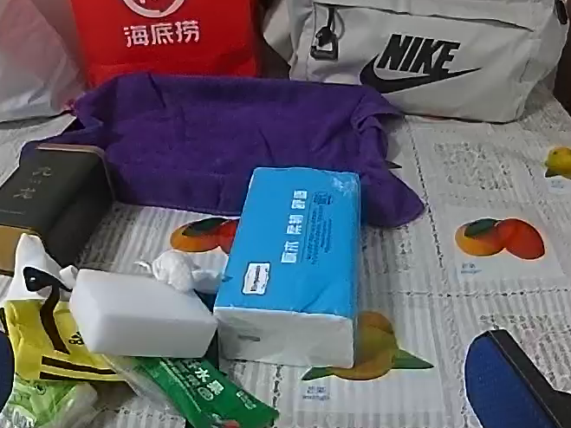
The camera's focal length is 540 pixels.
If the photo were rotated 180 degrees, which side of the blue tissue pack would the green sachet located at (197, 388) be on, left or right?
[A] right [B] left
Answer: A
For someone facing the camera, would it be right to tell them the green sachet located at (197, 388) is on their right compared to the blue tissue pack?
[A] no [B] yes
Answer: B
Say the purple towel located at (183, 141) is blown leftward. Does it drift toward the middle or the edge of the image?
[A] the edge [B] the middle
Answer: A
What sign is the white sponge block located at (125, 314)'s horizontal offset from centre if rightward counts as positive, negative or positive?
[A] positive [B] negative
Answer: B
